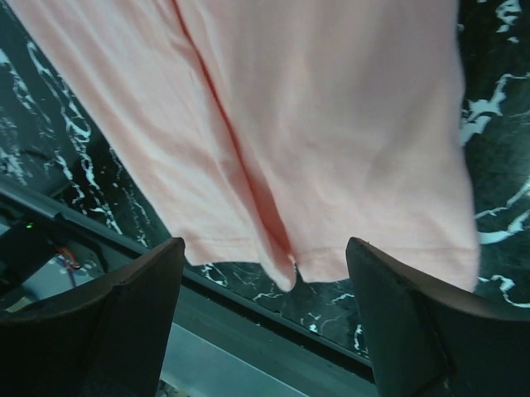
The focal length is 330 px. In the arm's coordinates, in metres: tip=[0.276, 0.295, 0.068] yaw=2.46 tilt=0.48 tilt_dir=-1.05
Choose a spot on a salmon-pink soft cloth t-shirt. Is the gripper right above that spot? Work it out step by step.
Salmon-pink soft cloth t-shirt: pixel (282, 128)
Where the gripper would land: (308, 176)
Error right in the picture ≈ -0.016 m
Error up in the picture ≈ 0.028 m
Picture right, in the arm's axes = (cos(yaw), sin(yaw)) = (cos(2.46), sin(2.46)) = (-0.777, 0.630)
Picture up, in the arm's axes = (-sin(yaw), cos(yaw)) = (-0.630, -0.777)
Move = error right · picture right + error up · picture up = -0.016 · (-0.777, 0.630) + 0.028 · (-0.630, -0.777) = (-0.005, -0.032) m
Goal = tip + move = (0.276, 0.295) + (-0.005, -0.032) = (0.271, 0.263) m
Distance to move = √((-0.005)² + (-0.032)²) = 0.032 m
Lined up (within 0.02 m)? 0.032 ≥ 0.02, so no
